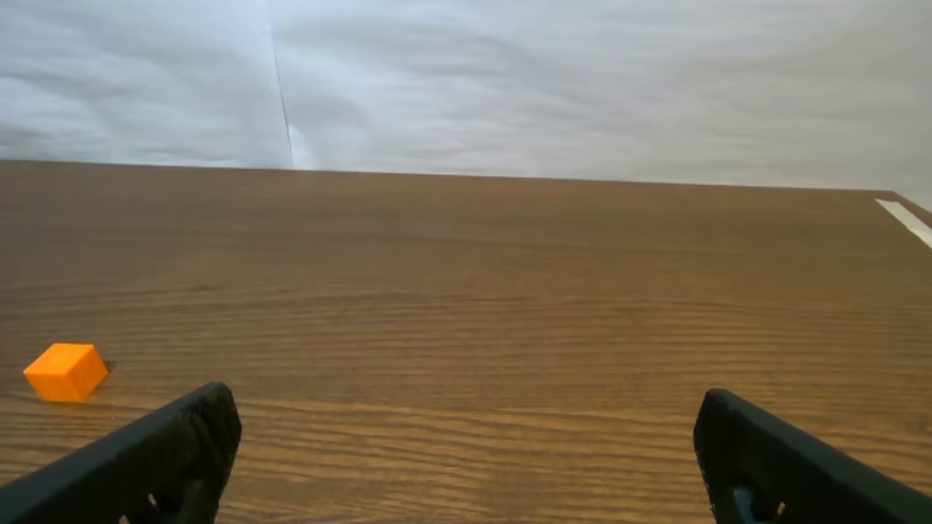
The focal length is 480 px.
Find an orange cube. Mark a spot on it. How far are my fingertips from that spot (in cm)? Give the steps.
Where the fingertips would meet: at (465, 413), depth ≈ 9.9 cm
Orange cube: at (66, 373), depth ≈ 29.4 cm
Forward = object depth - fingertip depth = 29.4 - 9.9 = 19.5 cm
Right of the fingertips ≈ -24.7 cm
Down from the fingertips ≈ 3.6 cm
Straight-line distance = √(forward² + right² + down²) = √(19.5² + (-24.7)² + 3.6²) = 31.7 cm
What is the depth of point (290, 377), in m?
0.329
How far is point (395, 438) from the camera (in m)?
0.291
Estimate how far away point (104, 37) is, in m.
0.550
